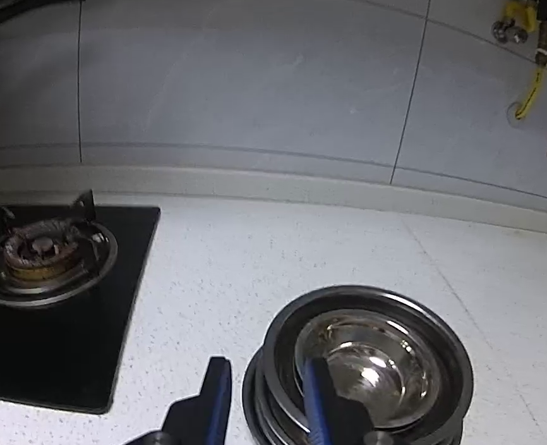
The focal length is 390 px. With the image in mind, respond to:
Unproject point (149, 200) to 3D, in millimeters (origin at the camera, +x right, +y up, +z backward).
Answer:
(-207, 40, -628)

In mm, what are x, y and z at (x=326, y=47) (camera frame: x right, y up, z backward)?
(84, 285, -580)

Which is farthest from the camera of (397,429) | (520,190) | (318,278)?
(520,190)

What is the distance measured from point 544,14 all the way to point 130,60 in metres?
0.67

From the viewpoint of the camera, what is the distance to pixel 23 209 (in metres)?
0.55

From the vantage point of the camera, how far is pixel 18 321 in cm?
33.7

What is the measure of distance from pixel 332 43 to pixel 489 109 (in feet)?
1.10

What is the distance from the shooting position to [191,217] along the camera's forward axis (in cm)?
59.1

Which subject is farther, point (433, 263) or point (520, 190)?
point (520, 190)

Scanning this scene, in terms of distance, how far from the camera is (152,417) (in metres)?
0.28

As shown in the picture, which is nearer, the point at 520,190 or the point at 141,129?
the point at 141,129

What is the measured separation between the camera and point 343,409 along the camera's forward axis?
0.286ft

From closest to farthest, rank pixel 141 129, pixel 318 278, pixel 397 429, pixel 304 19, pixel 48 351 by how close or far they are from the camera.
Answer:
1. pixel 397 429
2. pixel 48 351
3. pixel 318 278
4. pixel 304 19
5. pixel 141 129

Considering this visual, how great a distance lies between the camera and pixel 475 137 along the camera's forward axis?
677 mm

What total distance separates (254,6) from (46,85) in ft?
1.19

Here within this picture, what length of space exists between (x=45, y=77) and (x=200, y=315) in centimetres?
48.1

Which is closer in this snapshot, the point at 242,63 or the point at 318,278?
the point at 318,278

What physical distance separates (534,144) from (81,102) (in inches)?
34.83

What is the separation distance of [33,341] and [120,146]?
38.7 cm

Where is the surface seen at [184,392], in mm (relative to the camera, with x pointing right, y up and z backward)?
(-78, -145, -307)

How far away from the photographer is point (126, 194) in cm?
63.6

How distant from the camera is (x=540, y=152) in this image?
0.70 metres

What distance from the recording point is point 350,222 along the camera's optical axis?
2.127 feet
